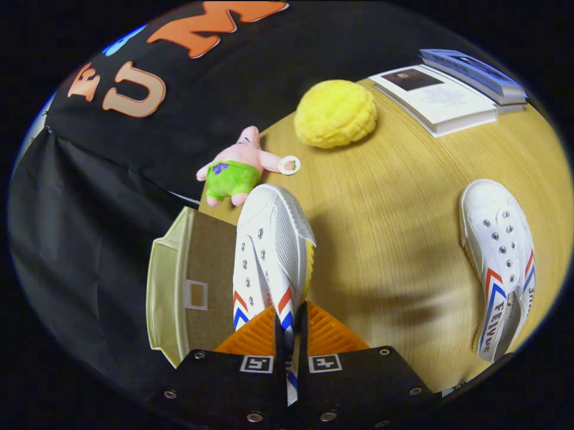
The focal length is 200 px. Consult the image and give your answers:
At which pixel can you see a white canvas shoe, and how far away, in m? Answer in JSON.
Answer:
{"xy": [271, 251], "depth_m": 0.127}

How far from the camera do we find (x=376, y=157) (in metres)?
0.286

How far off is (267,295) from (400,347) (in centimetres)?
19.0

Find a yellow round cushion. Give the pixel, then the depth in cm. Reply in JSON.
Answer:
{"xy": [335, 113], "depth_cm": 25.5}

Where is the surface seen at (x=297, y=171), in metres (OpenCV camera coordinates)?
(0.021, -0.104, 0.399)

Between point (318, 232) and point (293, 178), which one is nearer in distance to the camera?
point (318, 232)

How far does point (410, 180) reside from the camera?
0.237 m

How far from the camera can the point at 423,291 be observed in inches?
6.75

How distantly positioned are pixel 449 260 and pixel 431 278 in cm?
3.4

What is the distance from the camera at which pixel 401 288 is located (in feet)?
0.629

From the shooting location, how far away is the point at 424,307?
16.0 centimetres

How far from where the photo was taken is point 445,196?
0.194 meters

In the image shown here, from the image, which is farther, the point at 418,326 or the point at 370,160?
the point at 370,160

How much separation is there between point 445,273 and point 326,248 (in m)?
0.179

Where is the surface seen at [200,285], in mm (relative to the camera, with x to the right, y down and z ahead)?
(-106, 97, 209)

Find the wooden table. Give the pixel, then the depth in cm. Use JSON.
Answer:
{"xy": [400, 209], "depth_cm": 23.5}

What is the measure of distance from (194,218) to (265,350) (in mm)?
222

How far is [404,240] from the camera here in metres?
0.216

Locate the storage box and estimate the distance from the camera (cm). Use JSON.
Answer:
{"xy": [191, 286], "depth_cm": 19.7}

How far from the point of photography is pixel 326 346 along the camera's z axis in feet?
0.248

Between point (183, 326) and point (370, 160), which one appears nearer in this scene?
point (183, 326)
